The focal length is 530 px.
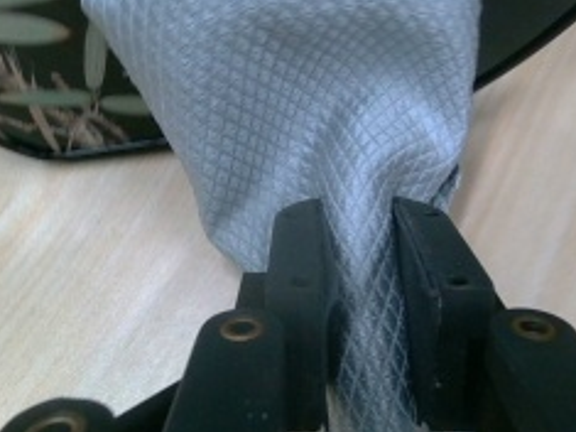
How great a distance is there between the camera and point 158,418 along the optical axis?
0.067m

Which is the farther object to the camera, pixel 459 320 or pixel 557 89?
pixel 557 89

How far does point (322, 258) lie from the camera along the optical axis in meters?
0.079

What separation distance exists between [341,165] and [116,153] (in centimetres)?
7.1

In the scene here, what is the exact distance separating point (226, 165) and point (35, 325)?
63 millimetres

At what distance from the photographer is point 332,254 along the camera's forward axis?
0.281ft

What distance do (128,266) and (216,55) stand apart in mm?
63

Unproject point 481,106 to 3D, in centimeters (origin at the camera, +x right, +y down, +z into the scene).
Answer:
(5.3, -3.0, 14.2)

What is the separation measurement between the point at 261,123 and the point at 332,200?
0.058 feet

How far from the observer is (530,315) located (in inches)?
2.72

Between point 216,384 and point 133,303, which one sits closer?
point 216,384

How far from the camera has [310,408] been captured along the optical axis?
0.233ft

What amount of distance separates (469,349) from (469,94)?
0.048m

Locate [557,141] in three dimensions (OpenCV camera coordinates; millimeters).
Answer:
(71, -20, 138)

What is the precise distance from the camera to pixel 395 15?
0.083 meters

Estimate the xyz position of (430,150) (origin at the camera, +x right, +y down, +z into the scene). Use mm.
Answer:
(26, -12, 94)

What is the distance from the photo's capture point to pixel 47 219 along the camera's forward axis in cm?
13.0

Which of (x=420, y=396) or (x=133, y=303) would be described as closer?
(x=420, y=396)

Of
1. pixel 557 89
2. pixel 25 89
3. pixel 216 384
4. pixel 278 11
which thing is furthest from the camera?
pixel 557 89

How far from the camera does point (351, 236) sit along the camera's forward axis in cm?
8.6

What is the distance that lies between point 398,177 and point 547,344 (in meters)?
0.039

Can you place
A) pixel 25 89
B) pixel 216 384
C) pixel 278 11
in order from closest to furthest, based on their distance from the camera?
1. pixel 216 384
2. pixel 278 11
3. pixel 25 89

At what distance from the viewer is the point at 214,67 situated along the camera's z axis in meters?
0.084
